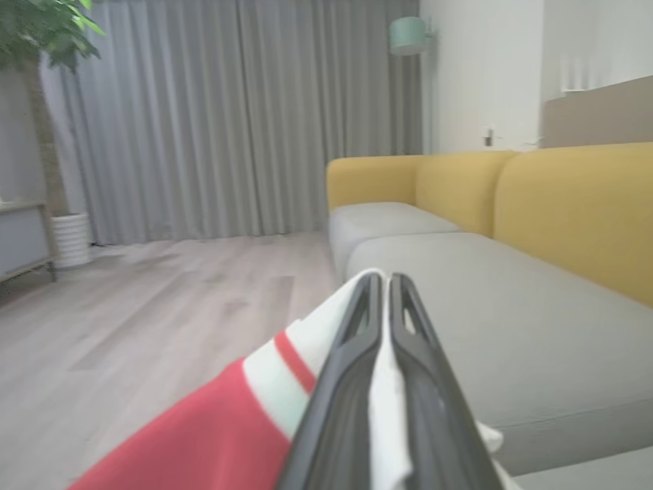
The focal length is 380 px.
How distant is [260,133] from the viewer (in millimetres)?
3479

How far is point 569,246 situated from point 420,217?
2.842 feet

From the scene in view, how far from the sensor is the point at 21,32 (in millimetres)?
2461

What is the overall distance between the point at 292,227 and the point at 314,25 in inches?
69.76

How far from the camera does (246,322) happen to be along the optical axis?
5.506 ft

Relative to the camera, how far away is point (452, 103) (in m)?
2.703

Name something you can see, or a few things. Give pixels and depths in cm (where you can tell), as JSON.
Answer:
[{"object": "potted tree", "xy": [35, 76], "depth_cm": 267.6}, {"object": "wooden floor", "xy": [81, 323], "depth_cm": 182.4}, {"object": "garment", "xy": [213, 440]}]

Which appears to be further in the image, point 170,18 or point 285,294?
point 170,18

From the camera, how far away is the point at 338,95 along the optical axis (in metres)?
3.433

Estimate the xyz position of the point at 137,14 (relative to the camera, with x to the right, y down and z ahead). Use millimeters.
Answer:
(-1510, -1865, 3275)

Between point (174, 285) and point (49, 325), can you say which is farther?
point (174, 285)

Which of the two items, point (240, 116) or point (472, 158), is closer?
point (472, 158)

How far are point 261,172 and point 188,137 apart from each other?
2.195ft

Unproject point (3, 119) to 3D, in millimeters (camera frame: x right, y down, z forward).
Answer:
(-2057, -803, 2660)

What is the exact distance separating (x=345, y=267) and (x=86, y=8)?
106.15 inches

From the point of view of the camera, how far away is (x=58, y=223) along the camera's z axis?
2721 mm

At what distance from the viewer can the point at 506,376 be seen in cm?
50.6

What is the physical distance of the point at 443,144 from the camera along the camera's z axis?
2935 millimetres
